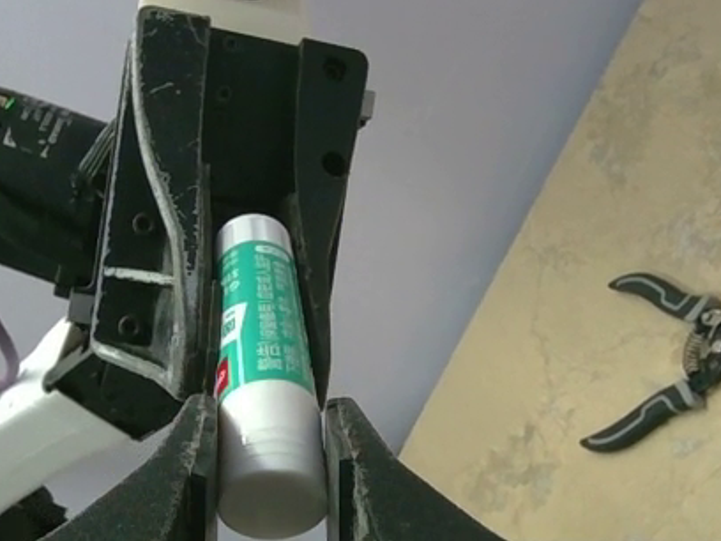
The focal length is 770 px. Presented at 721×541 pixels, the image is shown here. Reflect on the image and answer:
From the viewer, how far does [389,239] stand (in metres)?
0.803

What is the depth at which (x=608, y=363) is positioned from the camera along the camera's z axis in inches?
22.97

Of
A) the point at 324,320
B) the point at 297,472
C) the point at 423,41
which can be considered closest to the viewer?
the point at 297,472

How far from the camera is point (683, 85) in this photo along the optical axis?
0.624m

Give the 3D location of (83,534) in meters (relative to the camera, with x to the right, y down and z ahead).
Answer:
(-0.028, 0.027, 0.074)

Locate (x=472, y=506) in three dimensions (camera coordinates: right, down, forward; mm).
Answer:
(98, 209, 676)

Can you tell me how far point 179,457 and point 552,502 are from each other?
0.525 m

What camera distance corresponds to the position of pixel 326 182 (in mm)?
215

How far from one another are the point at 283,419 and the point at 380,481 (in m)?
0.037

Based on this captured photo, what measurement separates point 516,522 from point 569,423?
3.59 inches

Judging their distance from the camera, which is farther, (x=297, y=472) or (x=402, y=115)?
(x=402, y=115)

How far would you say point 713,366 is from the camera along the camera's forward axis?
48.0cm

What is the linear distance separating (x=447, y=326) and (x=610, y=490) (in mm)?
340

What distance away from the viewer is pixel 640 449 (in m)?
0.520

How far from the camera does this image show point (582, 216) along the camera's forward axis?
68.5 centimetres

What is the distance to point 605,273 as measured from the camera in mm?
628

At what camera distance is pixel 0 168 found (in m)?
0.287

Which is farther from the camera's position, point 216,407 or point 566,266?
point 566,266

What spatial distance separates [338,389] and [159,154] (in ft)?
2.235

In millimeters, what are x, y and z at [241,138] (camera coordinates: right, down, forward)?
(-37, -40, 234)

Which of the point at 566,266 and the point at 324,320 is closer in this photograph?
the point at 324,320

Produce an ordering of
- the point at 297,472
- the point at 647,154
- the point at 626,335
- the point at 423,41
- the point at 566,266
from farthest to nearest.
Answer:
the point at 423,41
the point at 566,266
the point at 647,154
the point at 626,335
the point at 297,472

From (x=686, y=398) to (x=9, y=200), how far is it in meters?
0.404
